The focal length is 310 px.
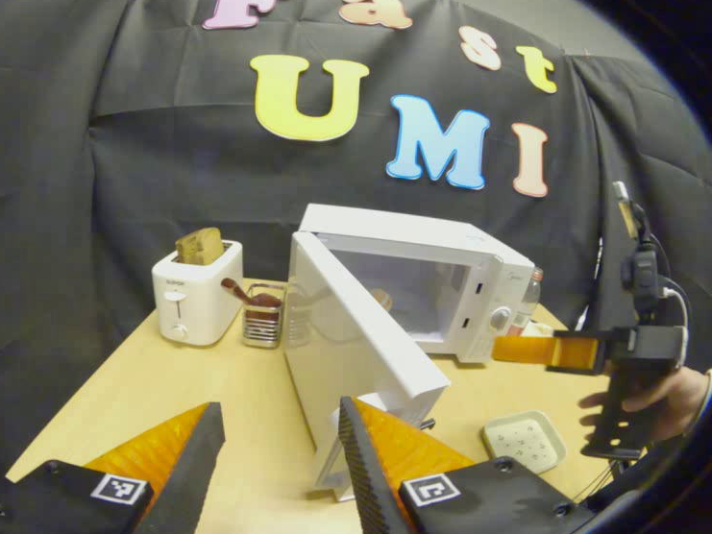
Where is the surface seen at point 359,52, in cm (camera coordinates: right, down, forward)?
(7.2, -80.2, 78.1)

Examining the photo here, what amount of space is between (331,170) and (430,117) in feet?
1.37

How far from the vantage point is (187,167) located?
0.75 meters

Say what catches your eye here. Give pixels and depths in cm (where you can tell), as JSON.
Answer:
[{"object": "microwave", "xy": [434, 271], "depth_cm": 68.7}, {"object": "white toaster", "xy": [196, 295], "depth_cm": 47.5}, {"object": "wire holder", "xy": [264, 310]}]

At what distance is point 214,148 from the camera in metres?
0.76

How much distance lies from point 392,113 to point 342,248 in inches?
26.42

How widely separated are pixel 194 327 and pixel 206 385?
132 millimetres

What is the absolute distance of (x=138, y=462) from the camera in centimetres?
6.3

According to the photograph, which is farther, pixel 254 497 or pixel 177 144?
pixel 177 144

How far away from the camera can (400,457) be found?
8.9 cm

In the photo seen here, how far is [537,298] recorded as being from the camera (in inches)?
24.15

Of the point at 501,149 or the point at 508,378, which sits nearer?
the point at 508,378

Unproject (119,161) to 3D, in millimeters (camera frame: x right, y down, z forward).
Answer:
(-664, -369, 648)

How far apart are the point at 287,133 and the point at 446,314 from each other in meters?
0.70

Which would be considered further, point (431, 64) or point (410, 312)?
point (431, 64)

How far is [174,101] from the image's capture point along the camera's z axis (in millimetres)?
647

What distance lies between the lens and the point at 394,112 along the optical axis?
34.66 inches

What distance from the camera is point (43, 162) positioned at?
1.330 feet
